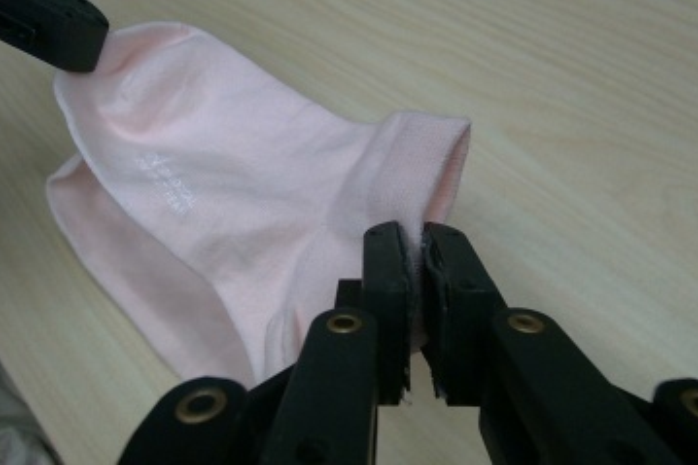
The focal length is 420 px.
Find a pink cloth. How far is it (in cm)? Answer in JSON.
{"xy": [224, 187], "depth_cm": 14.1}
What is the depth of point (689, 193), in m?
0.19
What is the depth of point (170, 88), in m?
0.17
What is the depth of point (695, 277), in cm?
17.2
